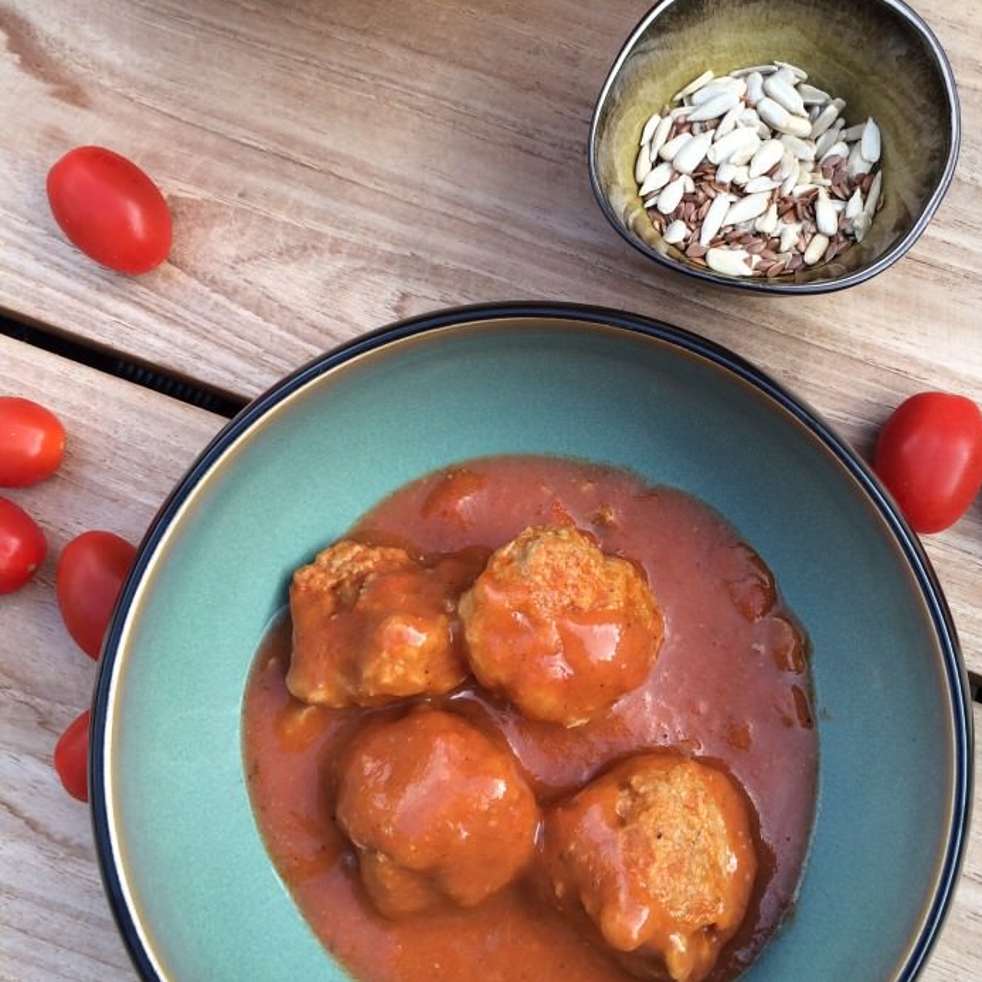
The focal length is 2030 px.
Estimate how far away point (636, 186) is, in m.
0.489
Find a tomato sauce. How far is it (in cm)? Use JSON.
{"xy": [678, 709], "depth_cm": 46.9}
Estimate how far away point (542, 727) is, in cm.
46.8
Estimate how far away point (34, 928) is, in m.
0.488
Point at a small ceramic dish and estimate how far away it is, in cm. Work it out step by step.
Location: (831, 61)
Endpoints: (601, 89), (958, 114)
Size in the image = √((958 − 601)² + (114 − 89)²) = 358 px
Real size ≈ 8.5 cm
Depth = focal length × real size ÷ size in the image = 2030 × 8.5 ÷ 358 = 48.2 cm
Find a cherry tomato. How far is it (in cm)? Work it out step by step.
Location: (933, 456)
Endpoints: (927, 533), (940, 390)
Size in the image = √((940 − 927)² + (533 − 390)²) = 144 px
Real size ≈ 3.4 cm
Depth = focal length × real size ÷ size in the image = 2030 × 3.4 ÷ 144 = 47.9 cm
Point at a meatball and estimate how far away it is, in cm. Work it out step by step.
Location: (655, 863)
Endpoints: (614, 768), (707, 974)
Size in the image = √((707 − 614)² + (974 − 768)²) = 226 px
Real size ≈ 5.0 cm
Depth = focal length × real size ÷ size in the image = 2030 × 5.0 ÷ 226 = 44.9 cm
